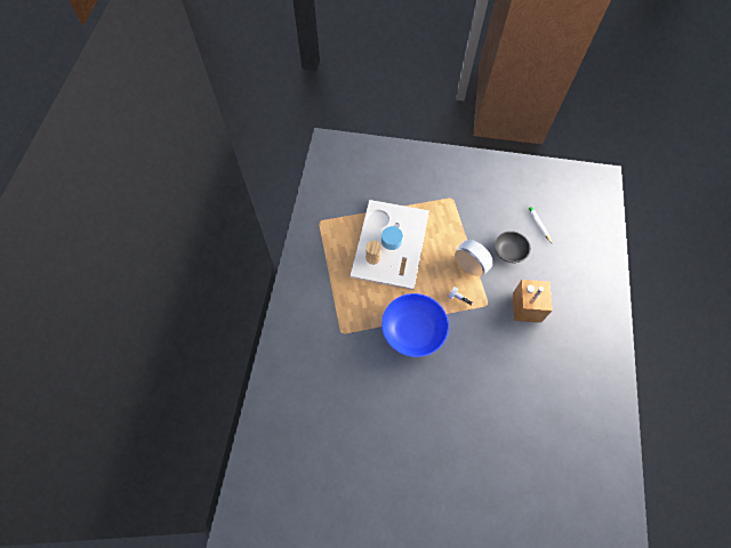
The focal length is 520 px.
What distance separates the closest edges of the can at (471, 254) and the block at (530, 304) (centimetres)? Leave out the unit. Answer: 7
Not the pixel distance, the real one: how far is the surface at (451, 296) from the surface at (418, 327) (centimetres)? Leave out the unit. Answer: 10
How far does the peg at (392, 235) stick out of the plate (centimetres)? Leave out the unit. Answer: 3
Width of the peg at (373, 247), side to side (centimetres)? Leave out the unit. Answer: 4
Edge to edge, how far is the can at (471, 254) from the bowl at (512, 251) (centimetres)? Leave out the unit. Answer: 4
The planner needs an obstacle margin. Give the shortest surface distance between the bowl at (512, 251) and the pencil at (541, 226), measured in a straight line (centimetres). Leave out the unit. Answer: 6
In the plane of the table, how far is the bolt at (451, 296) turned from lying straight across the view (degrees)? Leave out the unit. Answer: 33
